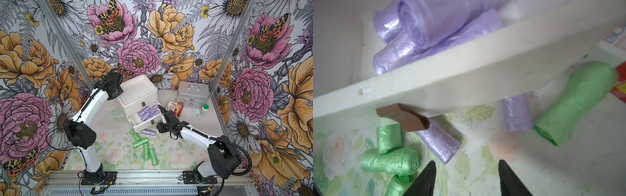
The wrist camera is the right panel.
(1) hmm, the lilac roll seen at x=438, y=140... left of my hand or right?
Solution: Left
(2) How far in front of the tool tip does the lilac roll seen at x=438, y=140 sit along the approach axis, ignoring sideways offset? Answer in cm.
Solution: Around 6.3 centimeters
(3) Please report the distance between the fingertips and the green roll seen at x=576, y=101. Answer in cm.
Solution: Around 14.6 centimeters
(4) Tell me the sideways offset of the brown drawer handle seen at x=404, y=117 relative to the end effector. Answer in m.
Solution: Left: 0.046 meters
